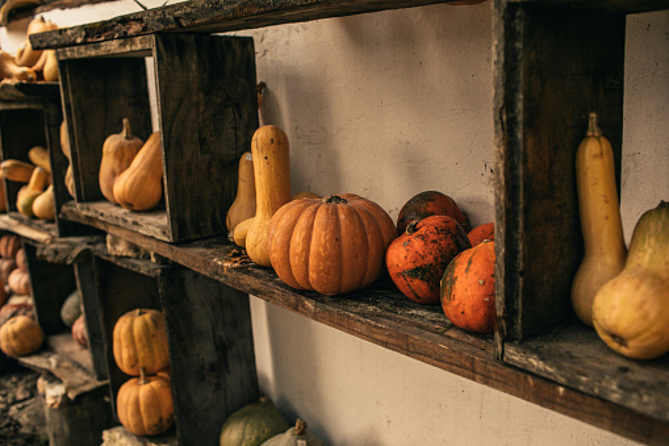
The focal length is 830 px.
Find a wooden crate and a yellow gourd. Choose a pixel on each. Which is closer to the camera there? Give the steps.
Wooden crate: at (184, 124), depth: about 161.6 cm
Yellow gourd: at (596, 221), depth: about 109.7 cm
Compare the depths: 109.7 < 161.6
Answer: yellow gourd
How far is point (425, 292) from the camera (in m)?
1.240
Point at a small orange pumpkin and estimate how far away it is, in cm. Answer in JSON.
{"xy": [329, 242], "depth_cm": 128.0}
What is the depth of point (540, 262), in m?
1.089
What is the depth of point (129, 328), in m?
2.044
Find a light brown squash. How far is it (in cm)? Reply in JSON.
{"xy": [267, 187], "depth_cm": 149.4}
